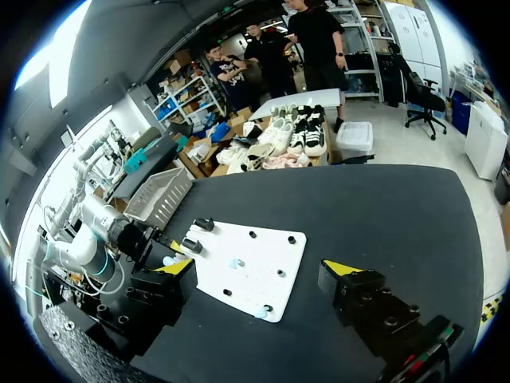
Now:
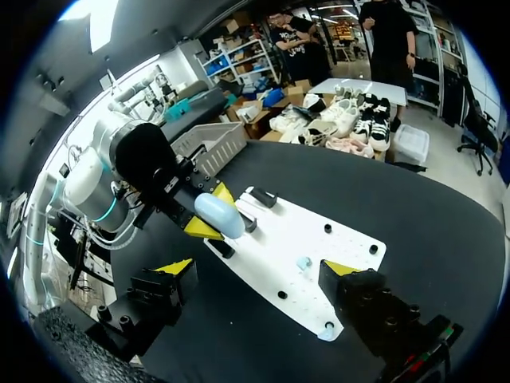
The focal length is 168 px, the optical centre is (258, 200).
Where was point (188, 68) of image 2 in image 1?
[139, 115]
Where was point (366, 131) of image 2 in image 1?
[301, 142]
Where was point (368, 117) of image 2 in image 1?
[301, 129]
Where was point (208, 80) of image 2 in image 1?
[159, 125]
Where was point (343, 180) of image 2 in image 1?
[265, 193]
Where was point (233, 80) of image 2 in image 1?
[183, 121]
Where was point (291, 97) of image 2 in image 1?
[235, 128]
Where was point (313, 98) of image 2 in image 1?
[250, 126]
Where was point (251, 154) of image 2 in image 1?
[197, 192]
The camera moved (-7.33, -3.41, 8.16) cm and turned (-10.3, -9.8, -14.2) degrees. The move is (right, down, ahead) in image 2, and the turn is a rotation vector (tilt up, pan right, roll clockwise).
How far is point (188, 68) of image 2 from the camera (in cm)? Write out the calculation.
Match in image 1: (139, 115)
Lens distortion: too large to triangulate
Estimated depth ≈ 338.1 cm
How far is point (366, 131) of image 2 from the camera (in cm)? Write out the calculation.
Match in image 1: (301, 142)
Lens distortion: too large to triangulate
Estimated depth ≈ 63.5 cm
